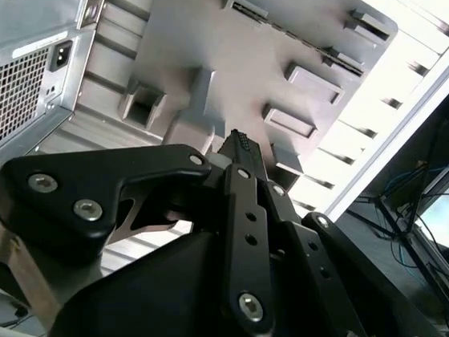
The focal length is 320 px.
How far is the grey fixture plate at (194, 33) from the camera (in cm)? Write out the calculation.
Physical span ≈ 21.8 cm
Opposite edges: (146, 28), (354, 92)
Apparent span = √((354 − 146)² + (92 − 28)²) = 218 px
Distance = focal length × physical span ÷ apparent span = 320 × 21.8 ÷ 218 = 32.0 cm
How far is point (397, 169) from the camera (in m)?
1.288
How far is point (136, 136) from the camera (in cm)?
36.6
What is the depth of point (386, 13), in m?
0.293
